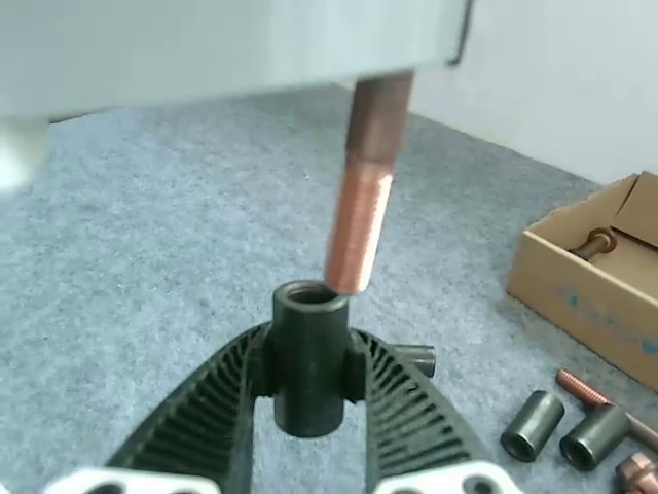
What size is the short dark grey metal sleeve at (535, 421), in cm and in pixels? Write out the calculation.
Real span ≈ 3.6 cm
Edges: (512, 455), (553, 396)
Span in pixels = sqrt((553 - 512)^2 + (455 - 396)^2) = 72 px
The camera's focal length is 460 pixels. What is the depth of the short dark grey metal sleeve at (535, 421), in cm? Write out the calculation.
Distance from the camera = focal length * real span / span in pixels = 460 * 3.6 / 72 = 23.0 cm
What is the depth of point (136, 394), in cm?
25.2
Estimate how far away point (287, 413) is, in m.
0.111
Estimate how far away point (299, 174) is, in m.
0.466
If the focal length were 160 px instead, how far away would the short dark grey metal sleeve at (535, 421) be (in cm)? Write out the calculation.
Distance from the camera = focal length * real span / span in pixels = 160 * 3.6 / 72 = 8.0 cm
